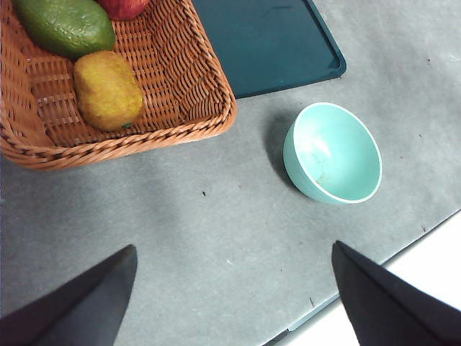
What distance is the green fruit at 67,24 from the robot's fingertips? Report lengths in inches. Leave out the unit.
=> 10.2
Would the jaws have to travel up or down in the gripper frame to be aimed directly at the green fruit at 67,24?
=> up
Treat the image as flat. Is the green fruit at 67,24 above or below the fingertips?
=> above
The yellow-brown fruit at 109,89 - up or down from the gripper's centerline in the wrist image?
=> up
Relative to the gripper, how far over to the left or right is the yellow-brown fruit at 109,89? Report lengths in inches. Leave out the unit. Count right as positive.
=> -4.2
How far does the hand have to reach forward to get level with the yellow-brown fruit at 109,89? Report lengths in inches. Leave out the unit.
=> 6.8
